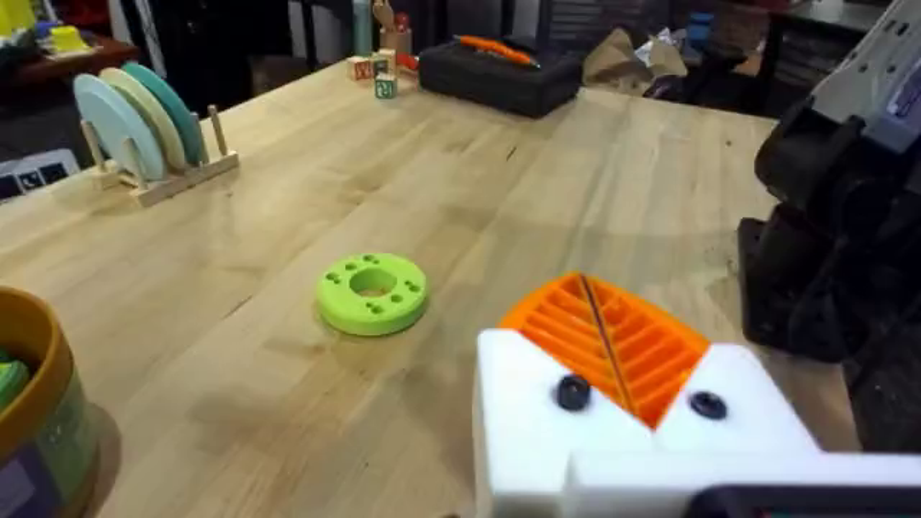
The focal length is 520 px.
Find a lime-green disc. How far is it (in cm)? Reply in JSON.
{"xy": [371, 289], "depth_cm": 43.6}
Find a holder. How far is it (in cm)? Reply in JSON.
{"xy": [110, 174], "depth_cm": 56.8}
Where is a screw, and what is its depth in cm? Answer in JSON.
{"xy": [577, 400], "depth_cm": 10.6}
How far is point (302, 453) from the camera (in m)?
0.316
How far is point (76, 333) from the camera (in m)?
0.388
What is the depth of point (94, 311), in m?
0.408
